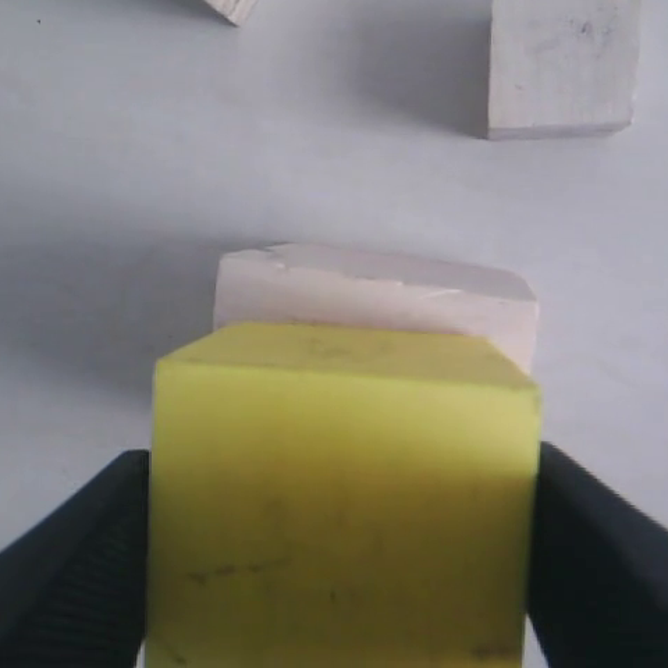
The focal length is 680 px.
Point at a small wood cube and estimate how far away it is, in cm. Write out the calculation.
Pixel: (565, 61)
Opposite edges: (489, 70), (636, 70)
Span in pixels = 636 - 489 = 147 px
Real span ≈ 3.9 cm
Distance from the camera = focal length × real span / span in pixels = 680 × 3.9 / 147 = 18.0 cm
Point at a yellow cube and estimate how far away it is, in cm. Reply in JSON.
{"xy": [344, 487], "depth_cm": 10.3}
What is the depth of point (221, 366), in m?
0.103
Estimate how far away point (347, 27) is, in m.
0.243
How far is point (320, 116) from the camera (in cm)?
24.9
